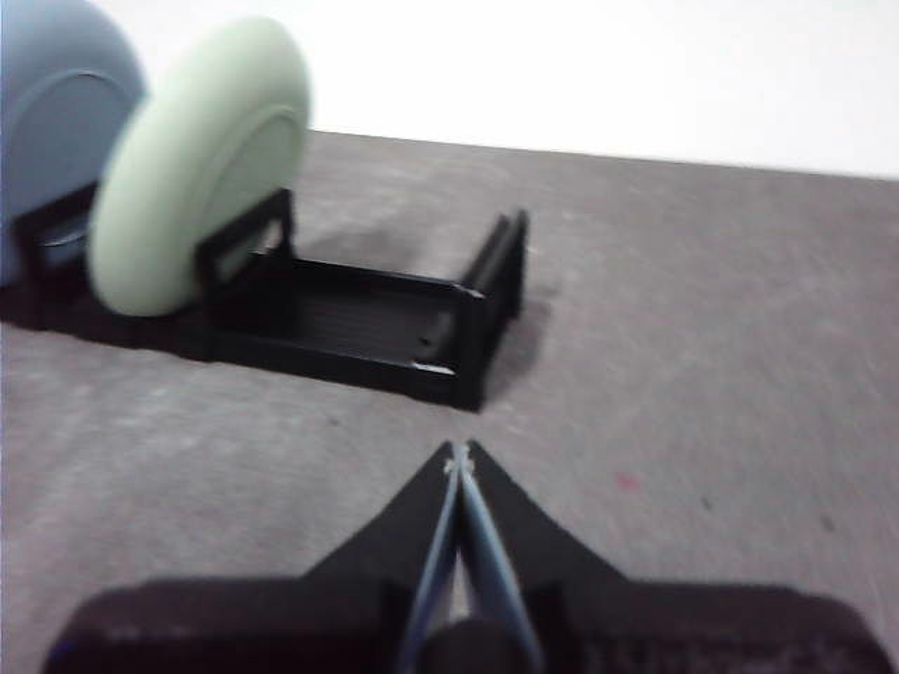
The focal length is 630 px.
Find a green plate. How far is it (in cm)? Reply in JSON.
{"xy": [198, 160], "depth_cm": 32.2}
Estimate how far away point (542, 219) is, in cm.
58.8
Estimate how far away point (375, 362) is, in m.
0.367
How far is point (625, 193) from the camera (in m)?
0.643
